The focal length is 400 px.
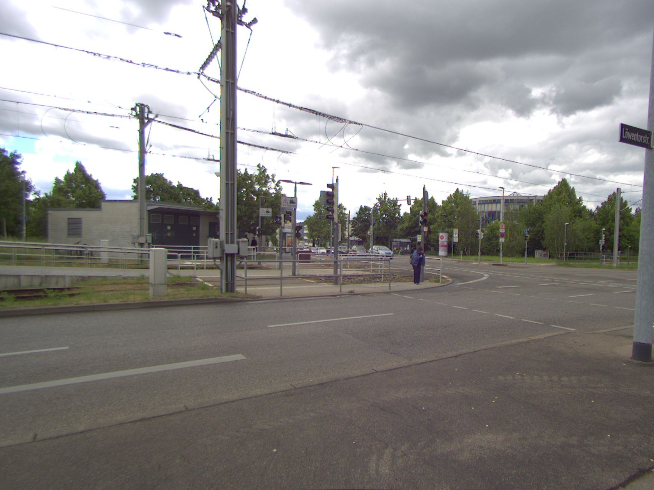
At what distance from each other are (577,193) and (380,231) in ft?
111

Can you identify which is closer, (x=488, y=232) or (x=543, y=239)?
(x=543, y=239)

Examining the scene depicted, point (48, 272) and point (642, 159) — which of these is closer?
point (642, 159)

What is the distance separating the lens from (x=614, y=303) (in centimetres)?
1032

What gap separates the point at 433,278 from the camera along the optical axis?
1701 cm

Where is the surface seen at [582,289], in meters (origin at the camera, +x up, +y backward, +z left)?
(-1.54, -13.77, -9.14)

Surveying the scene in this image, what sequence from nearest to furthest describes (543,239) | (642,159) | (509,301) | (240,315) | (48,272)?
(642,159) < (240,315) < (509,301) < (48,272) < (543,239)

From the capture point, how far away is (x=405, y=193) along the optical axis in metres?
41.0

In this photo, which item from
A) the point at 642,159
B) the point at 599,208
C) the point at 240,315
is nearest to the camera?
the point at 642,159

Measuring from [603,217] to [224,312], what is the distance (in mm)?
73826

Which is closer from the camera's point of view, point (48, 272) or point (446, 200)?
point (48, 272)

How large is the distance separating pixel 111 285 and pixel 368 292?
8.02 m

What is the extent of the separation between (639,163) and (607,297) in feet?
28.3

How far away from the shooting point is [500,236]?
44.3m

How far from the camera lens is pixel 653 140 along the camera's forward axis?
4.66 meters

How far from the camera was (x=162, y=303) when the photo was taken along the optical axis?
31.6 feet

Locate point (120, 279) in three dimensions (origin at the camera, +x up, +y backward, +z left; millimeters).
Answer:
(-1169, -14433, 7081)

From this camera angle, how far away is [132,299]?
30.7 feet

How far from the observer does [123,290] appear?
1165 cm

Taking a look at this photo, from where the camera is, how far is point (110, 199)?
28.4 metres

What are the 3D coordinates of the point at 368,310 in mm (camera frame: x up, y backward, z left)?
(-1409, -8936, -929)

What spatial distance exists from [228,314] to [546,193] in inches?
2696

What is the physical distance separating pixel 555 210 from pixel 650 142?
183 feet
